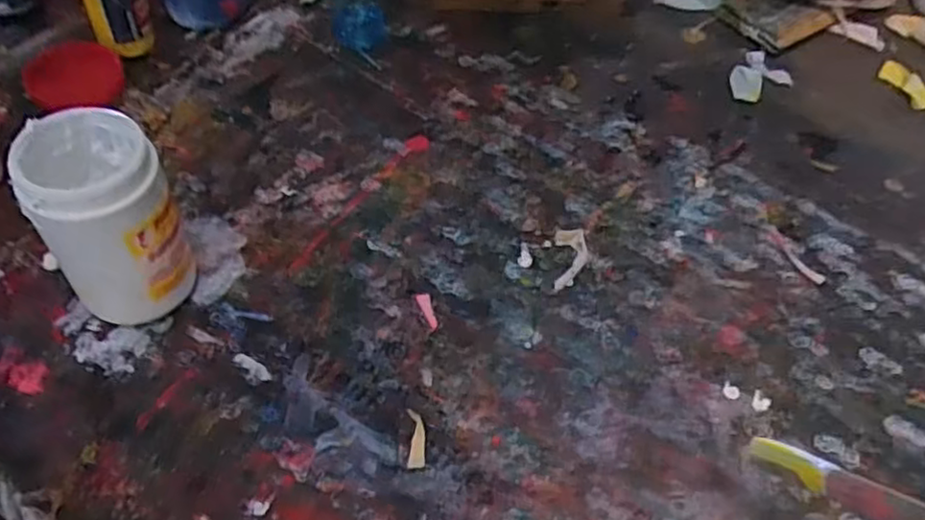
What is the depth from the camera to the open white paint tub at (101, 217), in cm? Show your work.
Opposite edges: (62, 110), (142, 325)
Actual size parallel to the image plane ≈ 17.4 cm
Apparent size = √((142 − 62)² + (325 − 110)²) = 229 px
Focal length ≈ 700 px
Distance from the camera = focal length × actual size ÷ apparent size = 700 × 17.4 ÷ 229 = 53.2 cm
